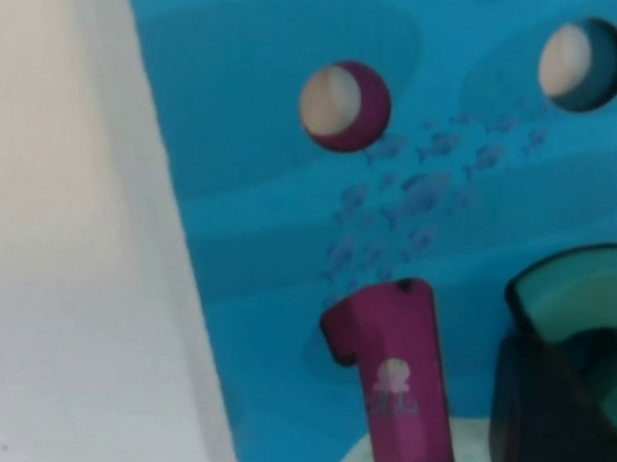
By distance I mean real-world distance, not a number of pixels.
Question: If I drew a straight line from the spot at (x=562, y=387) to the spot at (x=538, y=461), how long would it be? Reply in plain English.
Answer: Around 2.0cm, point to point.

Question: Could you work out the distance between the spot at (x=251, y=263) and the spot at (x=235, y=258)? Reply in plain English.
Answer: It's about 0.2cm.

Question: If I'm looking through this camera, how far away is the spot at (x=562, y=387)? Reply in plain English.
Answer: About 9.4cm from the camera.

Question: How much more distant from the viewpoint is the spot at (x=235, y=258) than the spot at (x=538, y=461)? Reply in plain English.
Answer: It's 2.5cm farther away.

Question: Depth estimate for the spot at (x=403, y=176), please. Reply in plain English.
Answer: Looks like 9.7cm.

